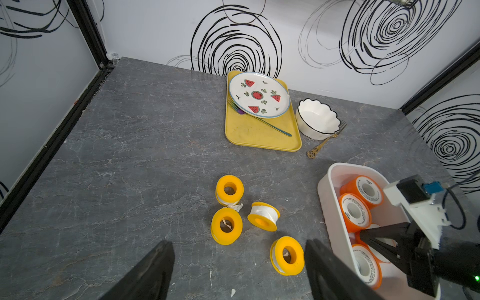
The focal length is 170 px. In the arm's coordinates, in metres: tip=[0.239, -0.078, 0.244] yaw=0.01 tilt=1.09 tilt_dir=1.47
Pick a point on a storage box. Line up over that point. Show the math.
Storage box: pixel (324, 189)
Spot straight below the gripper: (208, 267)
Gap right in the image ≈ 0.245 m
Gap up in the image ≈ 0.140 m
Image right, in the arm's axes = (cos(yaw), sin(yaw)) = (cos(0.01), sin(0.01)) = (1.000, 0.010)
Image up, in the arm's axes = (-sin(yaw), cos(yaw)) = (-0.010, 1.000)
Move = gap right × image right + gap up × image up = 0.245 × (1.000, 0.010) + 0.140 × (-0.010, 1.000) = (0.244, 0.142) m
Target = tip + move = (0.239, -0.078) + (0.244, 0.142) = (0.483, 0.064) m
Distance to move = √(0.244² + 0.142²) = 0.282 m
Lined up before the move (within 0.02 m)? 0.282 ≥ 0.02, so no
